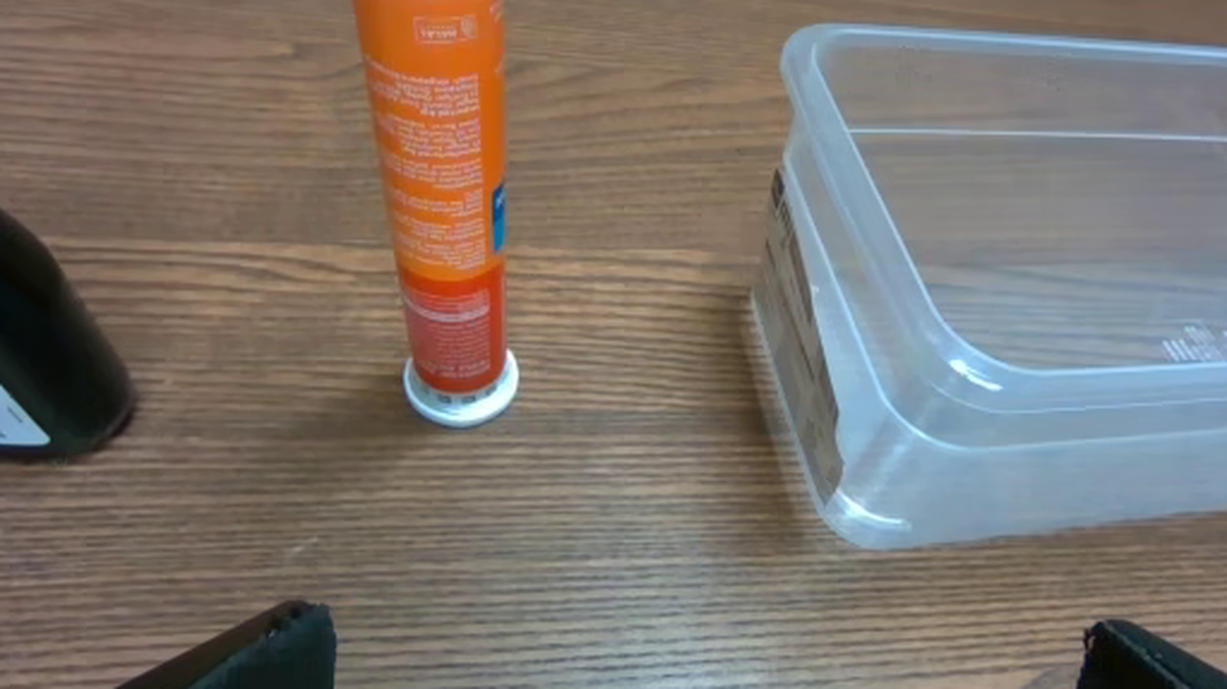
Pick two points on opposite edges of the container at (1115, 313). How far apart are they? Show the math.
Physical size ≈ 14.8 cm
Edges: (1111, 42), (1111, 519)
Size in the image = 519 - 42 = 477 px
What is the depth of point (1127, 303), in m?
0.33
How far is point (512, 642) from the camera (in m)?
0.20
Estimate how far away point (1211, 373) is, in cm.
17.6
